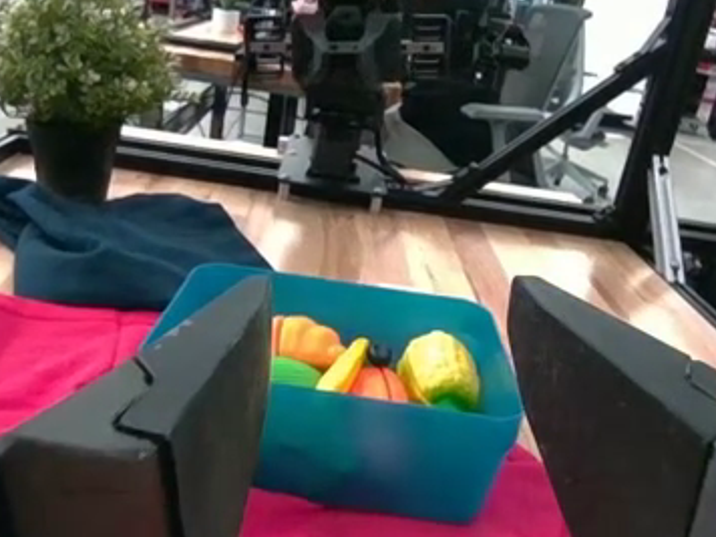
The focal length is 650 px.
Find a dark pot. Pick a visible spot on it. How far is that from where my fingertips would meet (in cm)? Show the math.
Where the fingertips would meet: pixel (404, 311), depth ≈ 11.0 cm
Dark pot: pixel (73, 149), depth ≈ 60.9 cm
Forward = object depth - fingertip depth = 60.9 - 11.0 = 49.9 cm
Right of the fingertips ≈ -26.4 cm
Down from the fingertips ≈ -6.3 cm
Distance = sqrt(forward^2 + right^2 + down^2) = sqrt(49.9^2 + (-26.4)^2 + (-6.3)^2) = 56.8 cm
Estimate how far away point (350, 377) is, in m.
0.35
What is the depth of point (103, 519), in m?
0.05
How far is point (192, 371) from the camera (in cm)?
7.1
